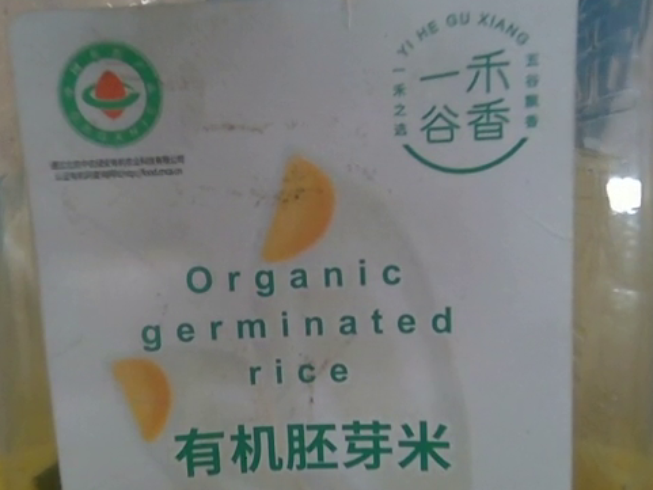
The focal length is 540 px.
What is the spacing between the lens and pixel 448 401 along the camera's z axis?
2.35 inches

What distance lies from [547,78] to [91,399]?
0.204 feet

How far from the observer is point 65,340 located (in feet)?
0.196

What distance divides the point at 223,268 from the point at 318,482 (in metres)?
0.027

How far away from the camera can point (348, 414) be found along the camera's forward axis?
6.0 centimetres

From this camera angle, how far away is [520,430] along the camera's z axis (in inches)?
2.36

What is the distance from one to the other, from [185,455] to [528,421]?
39mm

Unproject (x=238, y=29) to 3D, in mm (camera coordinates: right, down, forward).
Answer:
(-9, -23, 58)

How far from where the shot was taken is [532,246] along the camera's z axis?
0.194ft

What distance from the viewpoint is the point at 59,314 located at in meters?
0.060

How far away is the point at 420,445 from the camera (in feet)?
0.196

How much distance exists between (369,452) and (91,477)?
0.032 metres

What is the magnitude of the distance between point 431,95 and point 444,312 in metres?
0.024

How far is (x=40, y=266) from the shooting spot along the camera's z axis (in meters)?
0.060

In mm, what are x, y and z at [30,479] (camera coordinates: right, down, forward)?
(-40, 31, 69)

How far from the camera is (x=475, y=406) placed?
0.196 ft

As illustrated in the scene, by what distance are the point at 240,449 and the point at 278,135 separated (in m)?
0.036

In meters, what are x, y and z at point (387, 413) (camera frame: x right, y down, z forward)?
(0.007, 0.019, 0.060)
